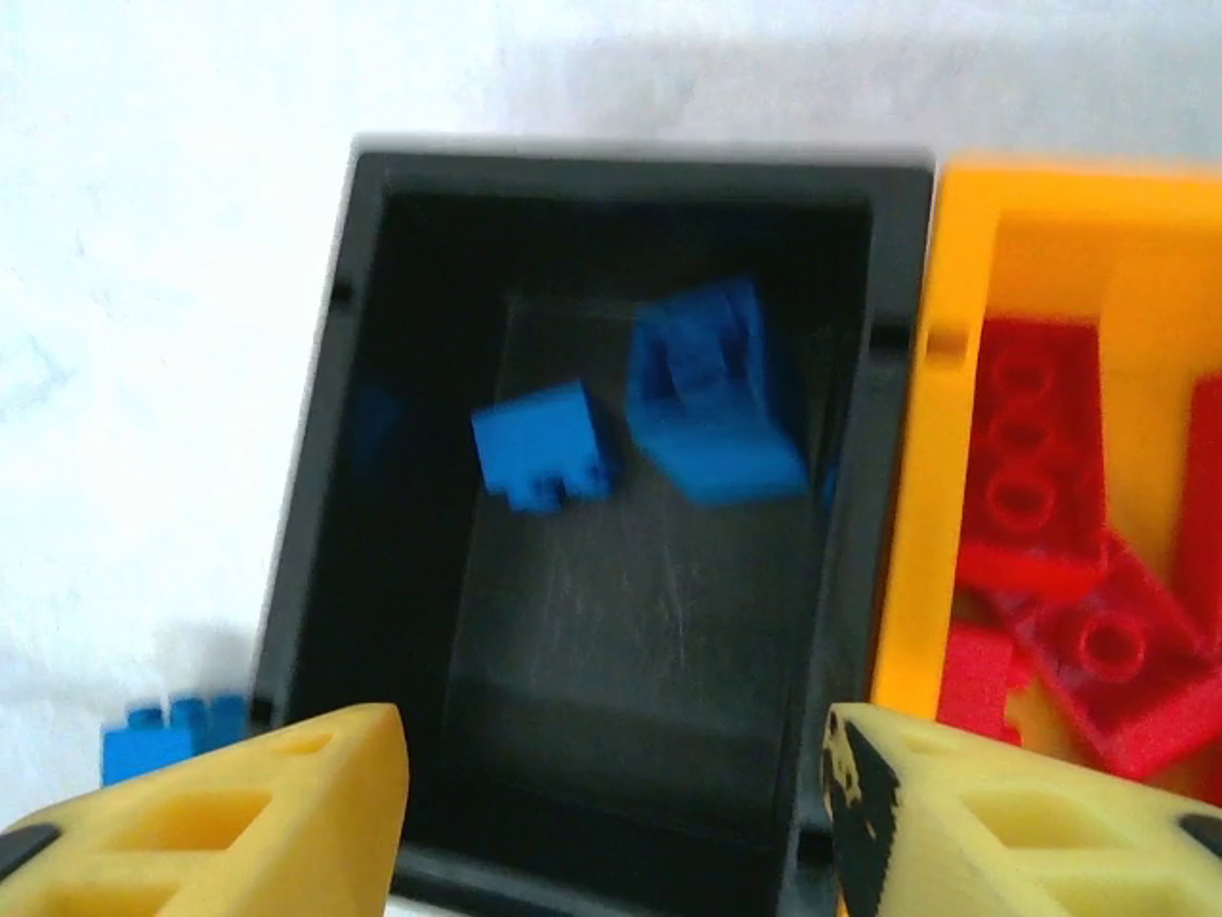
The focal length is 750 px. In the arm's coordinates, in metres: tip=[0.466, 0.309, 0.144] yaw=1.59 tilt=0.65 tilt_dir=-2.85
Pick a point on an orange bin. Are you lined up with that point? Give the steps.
Orange bin: pixel (915, 478)
Spot straight below the gripper: (702, 656)
Gap right in the image ≈ 0.045 m
Gap up in the image ≈ 0.037 m
Image right, in the arm's axes = (cos(yaw), sin(yaw)) = (cos(1.59), sin(1.59)) = (-0.019, 1.000)
Image up, in the arm's axes = (-sin(yaw), cos(yaw)) = (-1.000, -0.019)
Move = gap right * image right + gap up * image up = 0.045 * (-0.019, 1.000) + 0.037 * (-1.000, -0.019) = (-0.038, 0.044) m
New position = tip + move = (0.466, 0.309) + (-0.038, 0.044) = (0.428, 0.353) m
Distance to move = sqrt((-0.038)^2 + 0.044^2) = 0.058 m
Lined up (within 0.02 m)? 0.058 >= 0.02, so no
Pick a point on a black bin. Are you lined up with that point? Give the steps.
Black bin: pixel (316, 497)
Spot straight below the gripper: (702, 656)
Gap right in the image ≈ -0.072 m
Gap up in the image ≈ 0.038 m
Image right, in the arm's axes = (cos(yaw), sin(yaw)) = (cos(1.59), sin(1.59)) = (-0.019, 1.000)
Image up, in the arm's axes = (-sin(yaw), cos(yaw)) = (-1.000, -0.019)
Move = gap right * image right + gap up * image up = -0.072 * (-0.019, 1.000) + 0.038 * (-1.000, -0.019) = (-0.037, -0.073) m
New position = tip + move = (0.466, 0.309) + (-0.037, -0.073) = (0.429, 0.236) m
Distance to move = sqrt((-0.037)^2 + (-0.073)^2) = 0.082 m
Lined up (within 0.02 m)? 0.082 >= 0.02, so no
